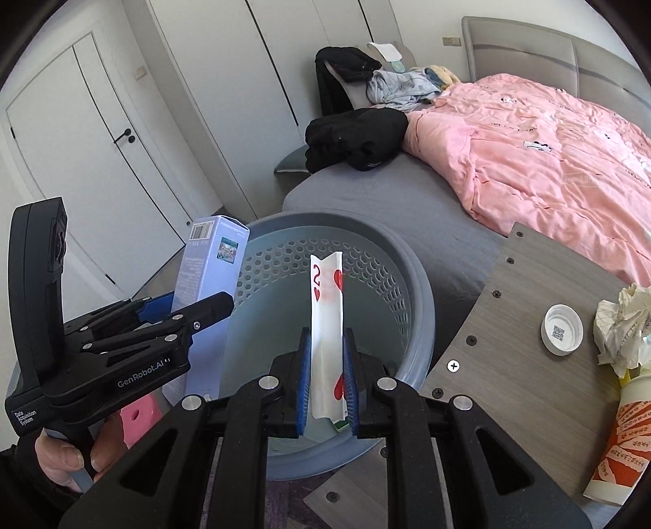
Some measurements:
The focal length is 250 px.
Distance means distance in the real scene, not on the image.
Please give distance of the spot at pixel (369, 252) from the spot at pixel (134, 201). A rough figure will do. Answer in a sentence.
The spot at pixel (369, 252) and the spot at pixel (134, 201) are 176cm apart.
Seen from the camera, which is farther off, the spot at pixel (167, 274) or the spot at pixel (362, 320)? Answer in a sentence.
Comparing the spot at pixel (362, 320) and the spot at pixel (167, 274), the more distant object is the spot at pixel (167, 274).
How far off is the spot at pixel (210, 310) from whoever took this picture? A rough figure will do. Answer in a sentence.
The camera sees the spot at pixel (210, 310) at a depth of 14cm.
Who's farther from the camera here, the spot at pixel (134, 201) or the spot at pixel (369, 252)? Answer in a sentence.
Of the spot at pixel (134, 201) and the spot at pixel (369, 252), the more distant from the viewpoint is the spot at pixel (134, 201).
Is it more than 200cm from the camera to the spot at pixel (197, 75)? Reply YES or NO.
NO
Measure how far the spot at pixel (210, 310) and the spot at pixel (362, 320) are from each other. A rough figure will do. Answer in a sentence.
The Euclidean distance from the spot at pixel (210, 310) to the spot at pixel (362, 320) measures 23cm.
What's the camera's distance to the spot at pixel (262, 149)? A rough figure will do. Tell me briefly.
The spot at pixel (262, 149) is at a depth of 126cm.
Please compute the straight-line distance between the spot at pixel (167, 274) and the spot at pixel (197, 75). A rough figure will do. Answer in a sentence.
The straight-line distance between the spot at pixel (167, 274) and the spot at pixel (197, 75) is 133cm.
